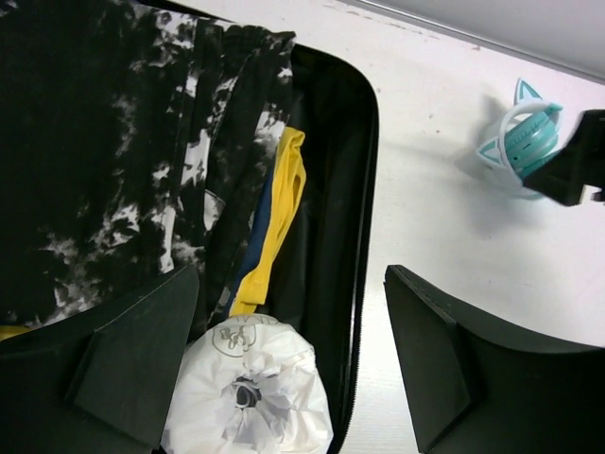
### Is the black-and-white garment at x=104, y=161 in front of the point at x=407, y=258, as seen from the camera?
Yes.

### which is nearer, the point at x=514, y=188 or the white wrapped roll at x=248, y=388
The white wrapped roll at x=248, y=388.

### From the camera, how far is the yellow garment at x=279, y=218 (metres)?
About 0.389 m.

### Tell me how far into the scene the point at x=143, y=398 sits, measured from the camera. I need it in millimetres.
About 101 mm.

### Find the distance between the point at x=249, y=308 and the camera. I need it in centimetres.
About 36.1 cm.

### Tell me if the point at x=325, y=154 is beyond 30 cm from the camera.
Yes.

